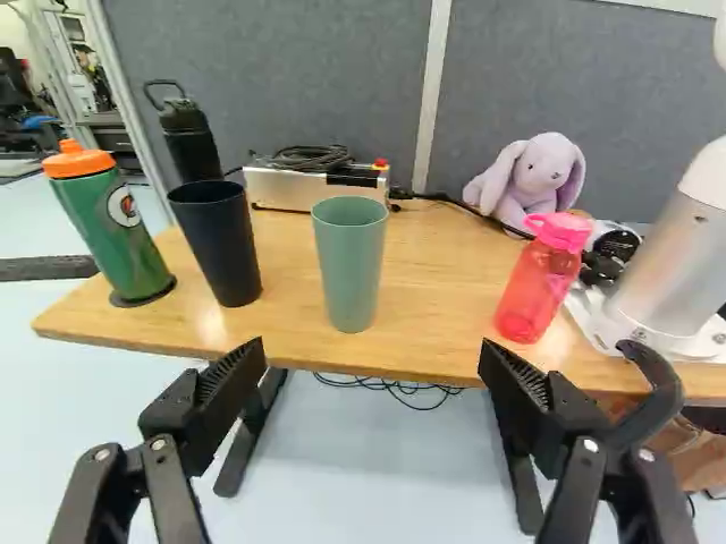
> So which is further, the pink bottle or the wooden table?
The wooden table.
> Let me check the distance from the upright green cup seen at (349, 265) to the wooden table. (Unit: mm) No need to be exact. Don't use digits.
Two hundred one millimetres.
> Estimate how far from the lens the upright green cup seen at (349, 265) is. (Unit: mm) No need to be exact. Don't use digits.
Three hundred two millimetres.
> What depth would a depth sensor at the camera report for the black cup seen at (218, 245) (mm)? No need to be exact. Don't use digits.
Three hundred forty millimetres.
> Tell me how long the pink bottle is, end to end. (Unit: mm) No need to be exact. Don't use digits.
One hundred seventy-four millimetres.
